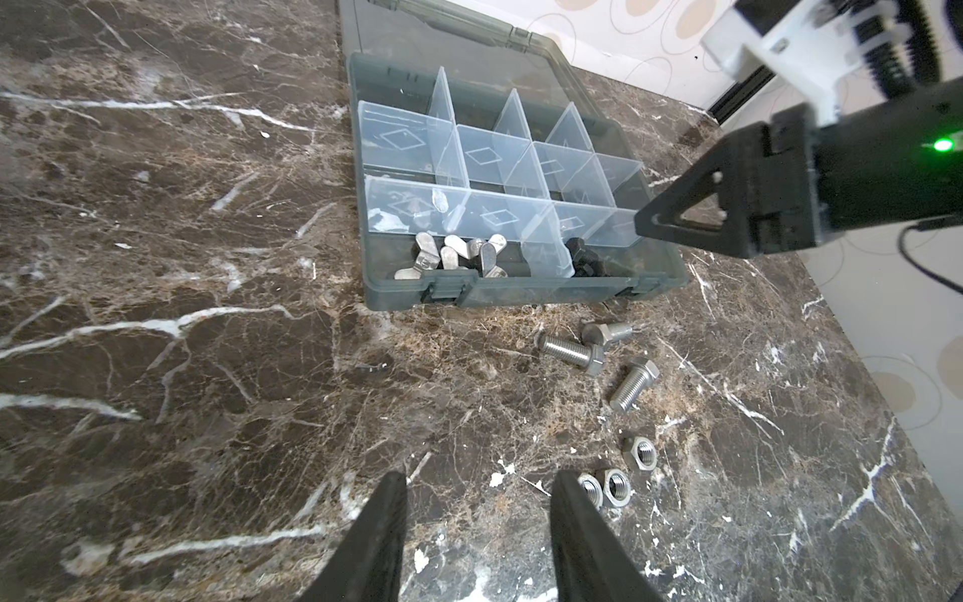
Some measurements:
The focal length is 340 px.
1. Determine whether the screw at (x=643, y=372) is positioned to the right of the gripper in the frame. Reply YES or NO.
YES
2. Tell me the horizontal and vertical moves to align the end effector with the grey translucent plastic organiser box at (x=463, y=180).
Left: 1.1 centimetres / up: 4.8 centimetres
3. From the fingertips, how far forward (along the gripper axis) is the grey translucent plastic organiser box at (x=463, y=180)?
Roughly 20.1 centimetres
4. What about the silver nut at (x=617, y=487), within 50 centimetres of the jaw tips? Reply YES or NO.
YES
5. Estimate the camera's range to the screw at (x=643, y=372).
Roughly 29.3 centimetres
